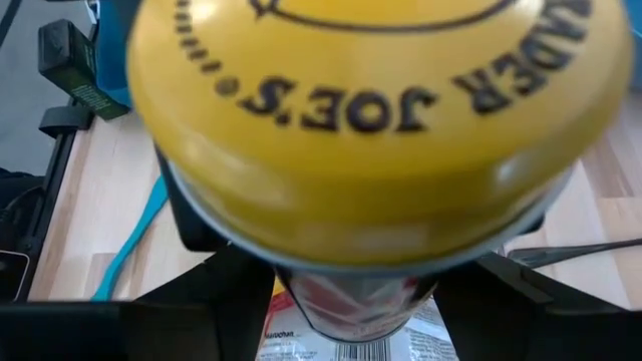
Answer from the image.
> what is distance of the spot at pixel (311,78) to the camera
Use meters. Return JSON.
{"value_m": 0.041}
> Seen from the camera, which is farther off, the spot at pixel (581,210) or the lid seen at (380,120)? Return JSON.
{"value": "spot at pixel (581,210)"}
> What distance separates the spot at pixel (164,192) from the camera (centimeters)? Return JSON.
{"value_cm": 31.3}
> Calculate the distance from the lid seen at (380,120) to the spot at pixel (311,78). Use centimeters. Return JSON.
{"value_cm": 1.0}
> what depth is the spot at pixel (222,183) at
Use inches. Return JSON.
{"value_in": 1.6}
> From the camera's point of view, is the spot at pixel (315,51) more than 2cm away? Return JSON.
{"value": true}
